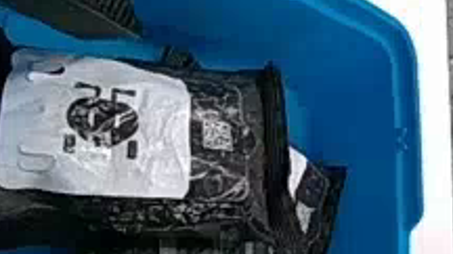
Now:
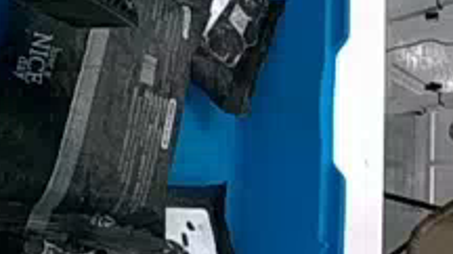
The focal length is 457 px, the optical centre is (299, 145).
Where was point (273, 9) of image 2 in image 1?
[335, 181]
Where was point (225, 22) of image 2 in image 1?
[289, 225]
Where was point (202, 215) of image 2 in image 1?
out of view
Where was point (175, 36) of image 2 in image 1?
out of view
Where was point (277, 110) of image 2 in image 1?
out of view
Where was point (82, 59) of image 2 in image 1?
out of view
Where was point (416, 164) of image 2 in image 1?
out of view
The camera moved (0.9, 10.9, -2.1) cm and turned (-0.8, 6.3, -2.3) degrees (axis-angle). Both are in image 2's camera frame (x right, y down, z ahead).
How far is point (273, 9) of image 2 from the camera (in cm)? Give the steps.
In image 1: (335, 181)
Lens distortion: small
Corrected for the turn = (335, 181) rotated by (0.8, -6.3, 2.3) degrees = (283, 175)
Parallax in y = 175 - 9 = 166 px
Pixels from centre = 175 - 145 = 30 px
Depth = (focal length · move down - pixels from centre · move ahead) / parallax = (457 · 10.9 - 30 · (-2.1)) / 166 = (4981.3 - (-63)) / 166 = 5044.3 / 166 = 30.4 cm
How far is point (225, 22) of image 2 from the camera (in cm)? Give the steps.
In image 1: (289, 225)
Lens distortion: small
Corrected for the turn = (289, 225) rotated by (0.8, -6.3, 2.3) degrees = (235, 218)
Parallax in y = 218 - 22 = 196 px
Pixels from centre = 218 - 145 = 73 px
Depth = (focal length · move down - pixels from centre · move ahead) / parallax = (457 · 10.9 - 73 · (-2.1)) / 196 = (4981.3 - (-153.3)) / 196 = 5134.6 / 196 = 26.2 cm
